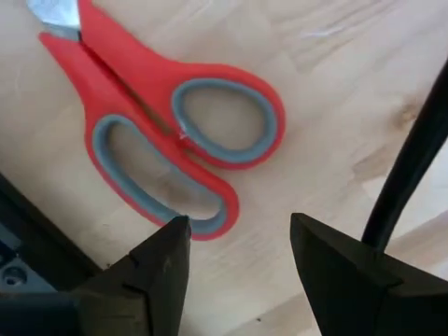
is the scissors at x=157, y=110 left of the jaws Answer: Yes
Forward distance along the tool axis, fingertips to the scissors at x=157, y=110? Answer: Around 3.0 centimeters
